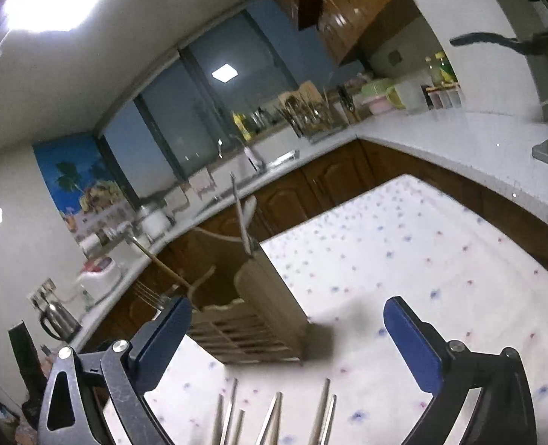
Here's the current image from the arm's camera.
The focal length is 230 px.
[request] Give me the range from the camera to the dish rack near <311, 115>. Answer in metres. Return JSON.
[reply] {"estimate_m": 1.421}
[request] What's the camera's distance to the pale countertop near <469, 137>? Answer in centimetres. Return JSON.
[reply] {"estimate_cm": 35.7}
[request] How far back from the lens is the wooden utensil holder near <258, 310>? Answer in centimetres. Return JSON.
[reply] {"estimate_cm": 21.4}
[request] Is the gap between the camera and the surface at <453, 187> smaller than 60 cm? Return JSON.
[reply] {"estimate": true}
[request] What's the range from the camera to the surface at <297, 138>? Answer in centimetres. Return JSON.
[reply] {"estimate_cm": 167.0}
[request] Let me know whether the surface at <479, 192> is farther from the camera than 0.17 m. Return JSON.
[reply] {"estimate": true}
